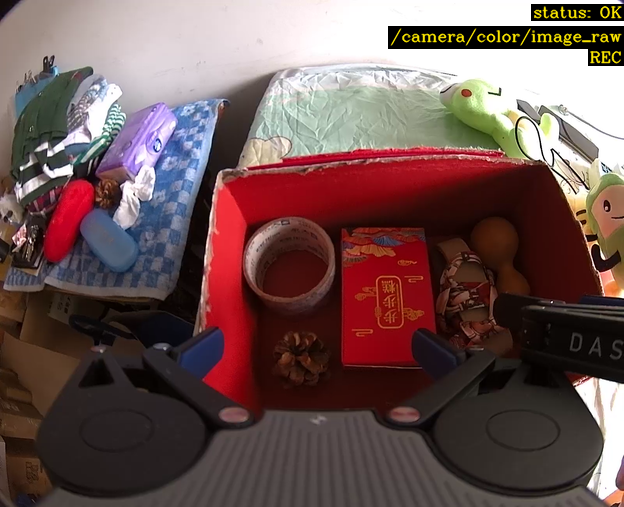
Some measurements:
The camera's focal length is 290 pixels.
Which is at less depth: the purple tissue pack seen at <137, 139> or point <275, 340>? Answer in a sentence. That's point <275, 340>.
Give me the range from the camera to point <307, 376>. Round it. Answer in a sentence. It's roughly 23 centimetres from the lens.
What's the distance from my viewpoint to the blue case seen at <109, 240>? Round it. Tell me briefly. About 34 centimetres.
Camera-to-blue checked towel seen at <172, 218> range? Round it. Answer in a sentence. That's 38 centimetres.
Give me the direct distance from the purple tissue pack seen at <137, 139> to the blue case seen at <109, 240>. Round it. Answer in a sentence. It's about 17 centimetres.
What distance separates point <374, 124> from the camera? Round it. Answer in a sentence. It's about 41 centimetres away.
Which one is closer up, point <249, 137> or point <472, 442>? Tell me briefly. point <472, 442>
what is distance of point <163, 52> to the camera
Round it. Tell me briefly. Around 45 centimetres.
